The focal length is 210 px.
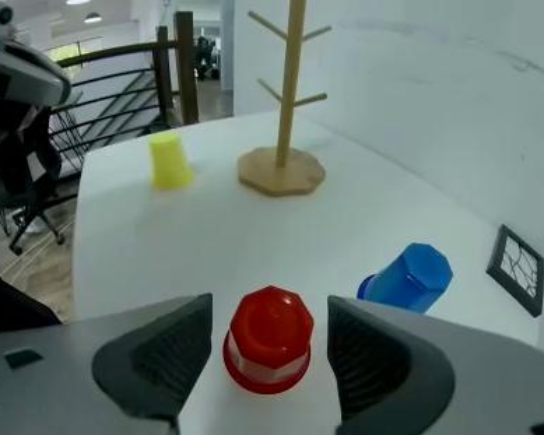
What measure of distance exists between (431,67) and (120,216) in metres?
0.60

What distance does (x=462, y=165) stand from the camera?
0.32 m

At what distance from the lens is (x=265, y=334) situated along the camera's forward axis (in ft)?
0.37

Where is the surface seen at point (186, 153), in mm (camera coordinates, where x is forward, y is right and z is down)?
(414, -181, -134)

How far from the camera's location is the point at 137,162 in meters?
0.38

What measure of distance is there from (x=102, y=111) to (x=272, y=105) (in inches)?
90.70

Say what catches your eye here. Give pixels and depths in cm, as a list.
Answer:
- mug tree (292,74): 26.2 cm

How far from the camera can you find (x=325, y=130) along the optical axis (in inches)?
21.46

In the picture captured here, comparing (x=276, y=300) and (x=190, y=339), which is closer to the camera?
(x=190, y=339)

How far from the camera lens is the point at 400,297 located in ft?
0.53

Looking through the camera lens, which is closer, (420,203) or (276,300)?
(276,300)

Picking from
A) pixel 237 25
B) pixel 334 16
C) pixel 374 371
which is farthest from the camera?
pixel 237 25

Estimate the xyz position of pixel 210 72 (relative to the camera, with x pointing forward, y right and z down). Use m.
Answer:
(3.900, -1.359, -3.169)

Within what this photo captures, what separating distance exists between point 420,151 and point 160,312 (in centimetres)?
50.4

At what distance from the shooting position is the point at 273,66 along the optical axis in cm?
63.5

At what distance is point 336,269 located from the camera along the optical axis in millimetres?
238

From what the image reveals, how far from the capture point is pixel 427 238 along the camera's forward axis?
0.904ft

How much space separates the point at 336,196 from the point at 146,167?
35.9 cm
